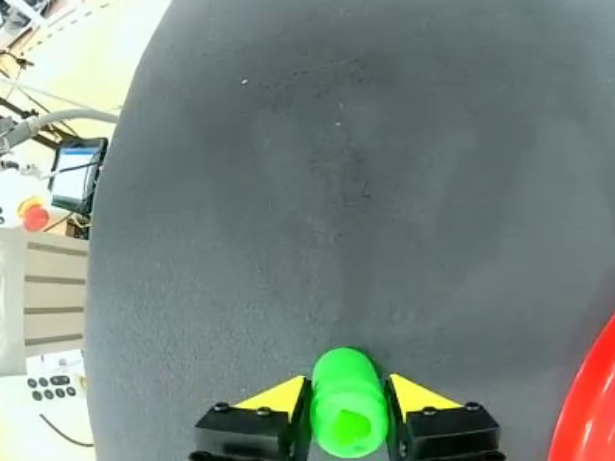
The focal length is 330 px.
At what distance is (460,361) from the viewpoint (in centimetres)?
11.9

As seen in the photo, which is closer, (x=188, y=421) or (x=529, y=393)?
(x=529, y=393)

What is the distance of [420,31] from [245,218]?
0.137 meters

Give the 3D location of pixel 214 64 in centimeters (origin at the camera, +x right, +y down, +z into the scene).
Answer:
(-5.8, -9.8, 17.1)

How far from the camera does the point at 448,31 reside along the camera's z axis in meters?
0.147

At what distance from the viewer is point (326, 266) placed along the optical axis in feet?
0.450

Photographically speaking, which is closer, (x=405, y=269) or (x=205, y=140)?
(x=405, y=269)

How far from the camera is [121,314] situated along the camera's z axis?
15.5 cm

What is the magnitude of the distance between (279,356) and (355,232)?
63mm

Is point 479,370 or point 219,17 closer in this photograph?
point 479,370

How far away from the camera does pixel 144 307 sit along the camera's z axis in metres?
0.153

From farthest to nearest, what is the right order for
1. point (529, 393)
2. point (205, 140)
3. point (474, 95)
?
1. point (205, 140)
2. point (474, 95)
3. point (529, 393)

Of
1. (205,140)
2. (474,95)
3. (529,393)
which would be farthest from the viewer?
(205,140)

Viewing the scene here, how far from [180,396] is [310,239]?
0.338 ft

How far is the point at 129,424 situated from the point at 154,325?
0.067 meters

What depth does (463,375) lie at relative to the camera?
117 mm

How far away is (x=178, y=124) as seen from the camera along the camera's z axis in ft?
0.548

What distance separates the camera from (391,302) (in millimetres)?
129

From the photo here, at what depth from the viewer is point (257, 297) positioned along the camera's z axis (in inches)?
5.55

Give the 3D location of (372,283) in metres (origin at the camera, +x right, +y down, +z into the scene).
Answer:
(0.027, 0.022, 0.132)

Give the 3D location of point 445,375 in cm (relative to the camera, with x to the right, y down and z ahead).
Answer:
(5.7, 6.1, 11.9)

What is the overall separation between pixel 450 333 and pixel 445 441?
2.60 inches

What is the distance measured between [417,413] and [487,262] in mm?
78
